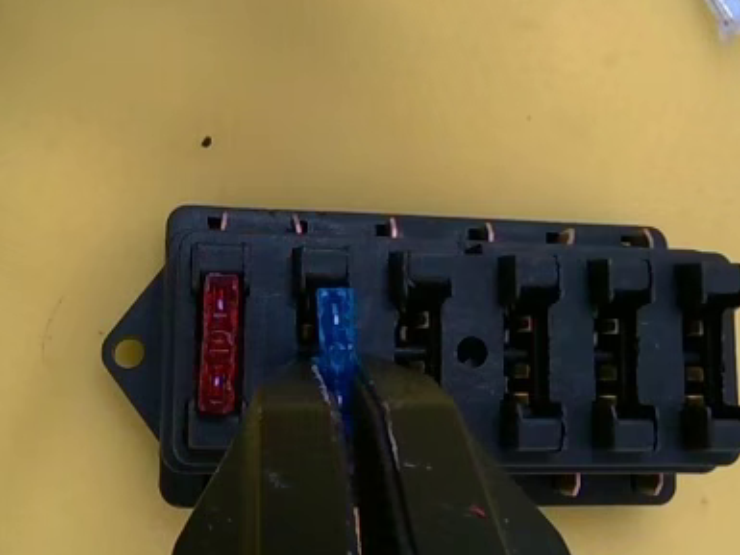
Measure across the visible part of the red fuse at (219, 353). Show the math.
Physical size ~ 2.0 cm
Opposite edges: (217, 416), (223, 274)
Size in pixels = sqrt((223 - 217)**2 + (416 - 274)**2) = 142 px
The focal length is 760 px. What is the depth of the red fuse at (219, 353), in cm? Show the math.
Depth = focal length * physical size / size in pixels = 760 * 2.0 / 142 = 10.7 cm
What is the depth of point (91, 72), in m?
0.135
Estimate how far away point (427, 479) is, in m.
0.069
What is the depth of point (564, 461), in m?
0.114
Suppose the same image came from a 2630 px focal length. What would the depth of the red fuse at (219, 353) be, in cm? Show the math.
Depth = focal length * physical size / size in pixels = 2630 * 2.0 / 142 = 37.0 cm
